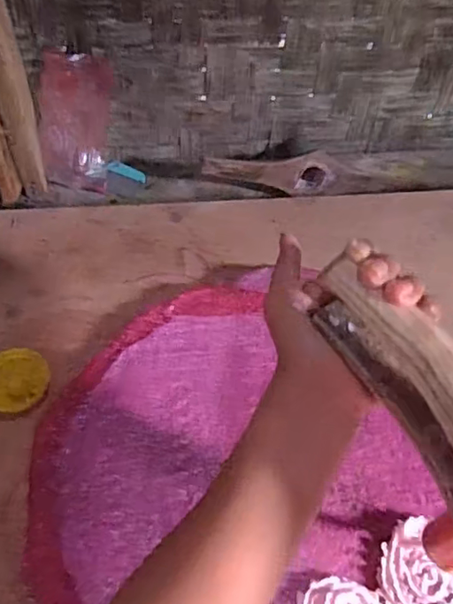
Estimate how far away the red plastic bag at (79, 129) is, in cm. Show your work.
Edge pixels: (77, 53), (67, 187)
Real span ≈ 18.1 cm
Span in pixels = √((77 - 67)² + (187 - 53)²) = 134 px
Focal length ≈ 570 px
Distance = focal length × real span / span in pixels = 570 × 18.1 / 134 = 77.0 cm
